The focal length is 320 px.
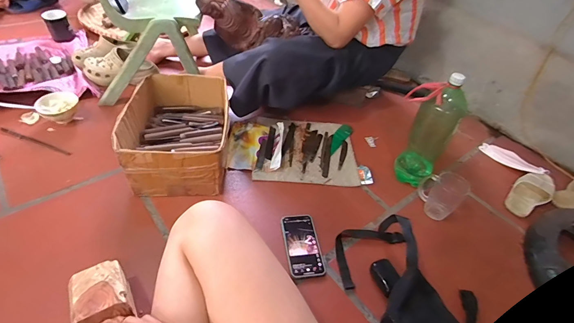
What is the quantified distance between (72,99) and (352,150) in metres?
0.89

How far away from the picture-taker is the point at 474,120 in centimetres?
126.1

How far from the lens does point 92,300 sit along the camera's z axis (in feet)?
1.73

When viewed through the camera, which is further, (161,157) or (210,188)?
(210,188)

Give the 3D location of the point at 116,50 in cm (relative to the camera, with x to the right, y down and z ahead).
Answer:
(-57.6, -37.6, 107.7)

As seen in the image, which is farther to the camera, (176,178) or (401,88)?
(401,88)

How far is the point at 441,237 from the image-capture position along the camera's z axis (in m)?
0.85

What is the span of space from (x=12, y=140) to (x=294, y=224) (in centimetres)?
82.3

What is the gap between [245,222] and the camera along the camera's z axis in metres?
0.58

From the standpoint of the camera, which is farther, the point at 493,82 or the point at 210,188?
the point at 493,82

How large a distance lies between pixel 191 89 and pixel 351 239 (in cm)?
64.0

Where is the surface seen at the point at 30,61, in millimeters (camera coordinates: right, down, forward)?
(-938, -367, 1163)

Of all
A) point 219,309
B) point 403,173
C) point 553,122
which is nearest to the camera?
point 219,309

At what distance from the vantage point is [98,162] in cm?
86.6

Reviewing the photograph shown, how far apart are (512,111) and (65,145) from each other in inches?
59.12

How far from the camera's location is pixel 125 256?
71.7 centimetres

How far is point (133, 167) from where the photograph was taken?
731 mm

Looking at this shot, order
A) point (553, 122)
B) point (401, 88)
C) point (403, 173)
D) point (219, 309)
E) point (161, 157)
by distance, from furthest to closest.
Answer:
1. point (401, 88)
2. point (553, 122)
3. point (403, 173)
4. point (161, 157)
5. point (219, 309)

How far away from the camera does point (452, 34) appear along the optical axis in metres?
1.26

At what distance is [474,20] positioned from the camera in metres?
1.22

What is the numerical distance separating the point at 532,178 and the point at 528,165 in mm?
77

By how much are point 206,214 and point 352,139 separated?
2.164 ft

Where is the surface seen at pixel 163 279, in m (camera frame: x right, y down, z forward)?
(-0.190, 0.182, 0.490)
